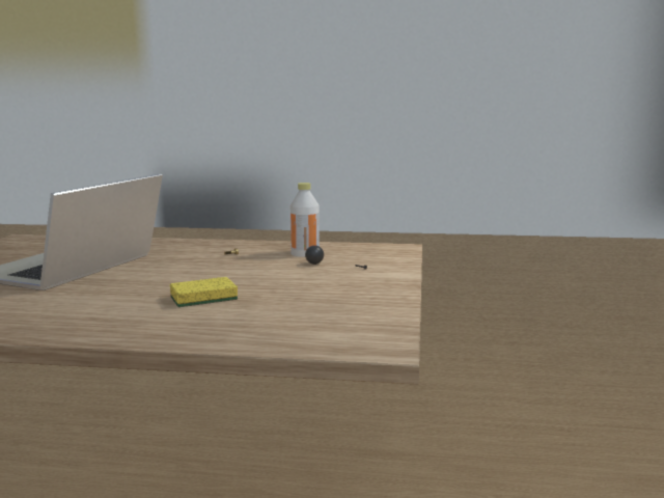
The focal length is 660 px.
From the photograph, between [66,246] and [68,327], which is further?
[66,246]

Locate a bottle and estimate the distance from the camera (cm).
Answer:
(304, 221), 151.9 cm

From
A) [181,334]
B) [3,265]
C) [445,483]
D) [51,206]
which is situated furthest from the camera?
[445,483]

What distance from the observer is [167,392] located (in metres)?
2.842

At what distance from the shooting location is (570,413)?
8.646 ft

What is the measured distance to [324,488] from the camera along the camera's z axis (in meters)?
2.152

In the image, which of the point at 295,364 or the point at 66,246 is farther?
the point at 66,246

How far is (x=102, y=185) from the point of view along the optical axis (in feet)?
4.366

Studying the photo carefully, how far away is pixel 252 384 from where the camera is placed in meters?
2.916

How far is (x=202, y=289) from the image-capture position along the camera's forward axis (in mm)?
1199

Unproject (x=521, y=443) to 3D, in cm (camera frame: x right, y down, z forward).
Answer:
(69.3, 71.2, 241.4)

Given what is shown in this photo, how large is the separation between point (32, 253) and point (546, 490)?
1.698 meters

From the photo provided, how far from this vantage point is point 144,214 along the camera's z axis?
1.492 metres

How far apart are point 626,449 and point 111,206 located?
198.2cm

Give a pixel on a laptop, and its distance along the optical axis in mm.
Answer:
(90, 232), 1351 mm

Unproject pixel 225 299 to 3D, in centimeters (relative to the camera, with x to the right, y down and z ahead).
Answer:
(-19.6, 9.3, 121.8)

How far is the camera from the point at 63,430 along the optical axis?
253.4cm

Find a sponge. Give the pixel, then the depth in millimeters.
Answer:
(203, 292), 1197 millimeters

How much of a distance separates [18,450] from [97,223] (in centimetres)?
145.0

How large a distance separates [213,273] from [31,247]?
1.837 feet
